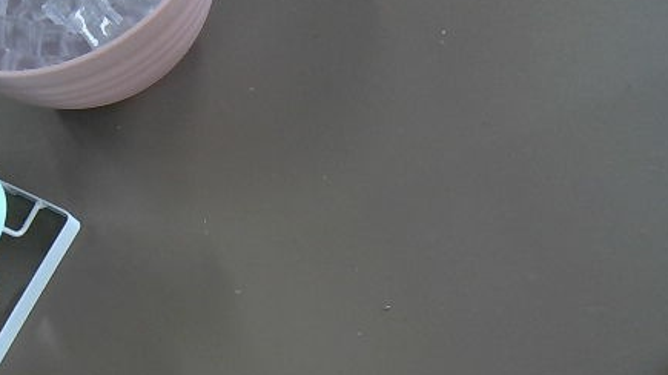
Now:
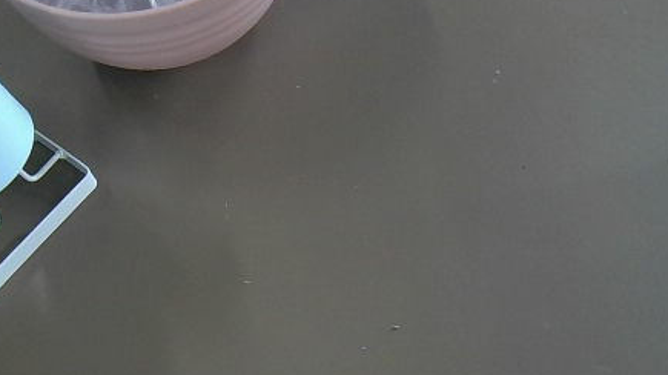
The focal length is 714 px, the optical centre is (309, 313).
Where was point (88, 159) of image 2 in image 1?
[66, 203]
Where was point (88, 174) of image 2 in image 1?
[69, 218]
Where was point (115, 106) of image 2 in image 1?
[82, 146]
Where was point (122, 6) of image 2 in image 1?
[64, 51]
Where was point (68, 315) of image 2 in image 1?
[79, 357]
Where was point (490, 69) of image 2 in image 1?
[435, 31]
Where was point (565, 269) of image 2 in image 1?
[542, 217]
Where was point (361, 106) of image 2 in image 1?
[315, 96]
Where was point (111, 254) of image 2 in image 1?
[106, 290]
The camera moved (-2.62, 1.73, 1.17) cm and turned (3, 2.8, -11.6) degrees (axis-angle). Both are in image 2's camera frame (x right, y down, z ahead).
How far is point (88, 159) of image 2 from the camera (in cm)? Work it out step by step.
Same point in image 1: (66, 203)
Lens distortion: small
With the camera's turn undone = (66, 203) rotated by (-3, -2.8, 11.6) degrees = (53, 189)
Disparity in x = 53 - 88 = -35 px
Pixels from centre = 53 - 309 = -256 px
Depth = (focal length · move right - pixels from centre · move ahead) / disparity = (714 · (-2.62) - (-256) · 1.17) / (-35) = (-1870.68 - (-299.52)) / (-35) = -1571.16 / (-35) = 44.9 cm
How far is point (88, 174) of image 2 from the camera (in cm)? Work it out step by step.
Same point in image 1: (69, 218)
Lens distortion: small
With the camera's turn undone = (69, 218) rotated by (-3, -2.8, 11.6) degrees = (52, 204)
Disparity in x = 52 - 88 = -36 px
Pixels from centre = 52 - 309 = -257 px
Depth = (focal length · move right - pixels from centre · move ahead) / disparity = (714 · (-2.62) - (-257) · 1.17) / (-36) = (-1870.68 - (-300.69)) / (-36) = -1569.99 / (-36) = 43.6 cm
